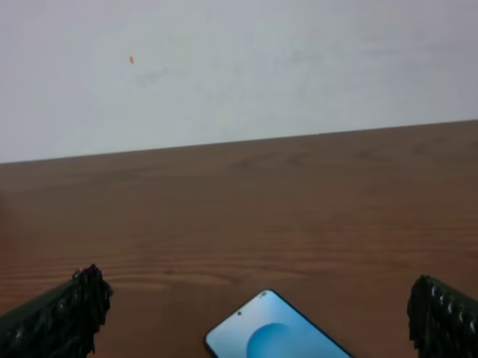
How far are the gripper fingertips from the phone at pixel (267, 329)? Round it. Answer: Approx. 19 centimetres.
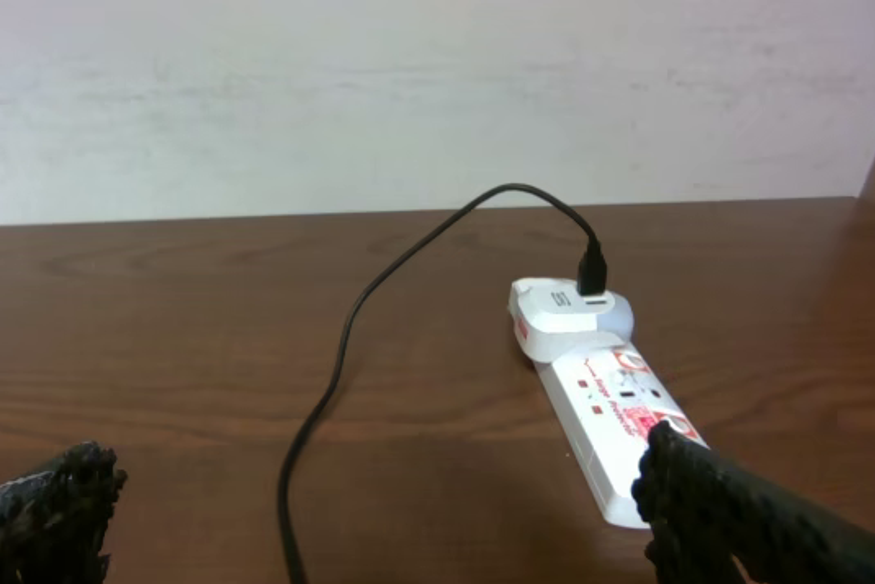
How far are the gripper fingertips from the white adapter at pixel (607, 395)? Round it. Answer: Approx. 26 centimetres.
